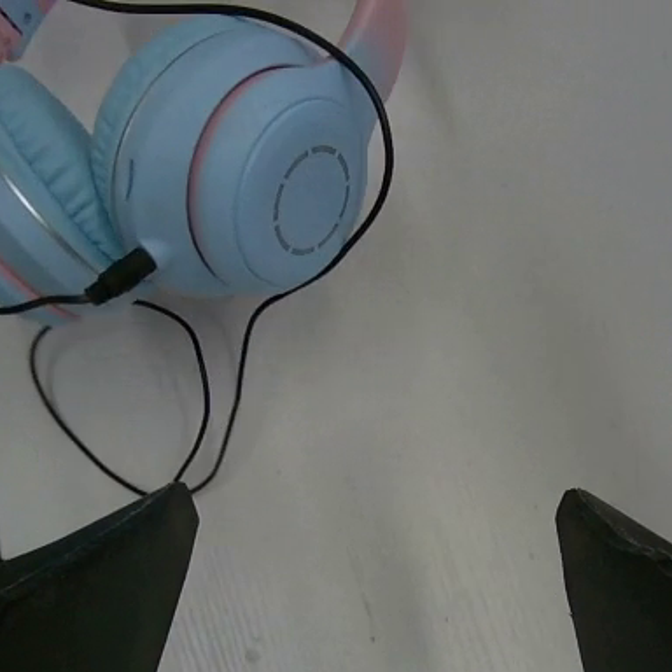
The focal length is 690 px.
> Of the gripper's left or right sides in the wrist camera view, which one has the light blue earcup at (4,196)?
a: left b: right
a
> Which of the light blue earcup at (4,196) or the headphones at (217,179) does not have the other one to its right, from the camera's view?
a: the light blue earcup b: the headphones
b
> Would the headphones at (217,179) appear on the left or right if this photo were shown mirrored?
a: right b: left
a
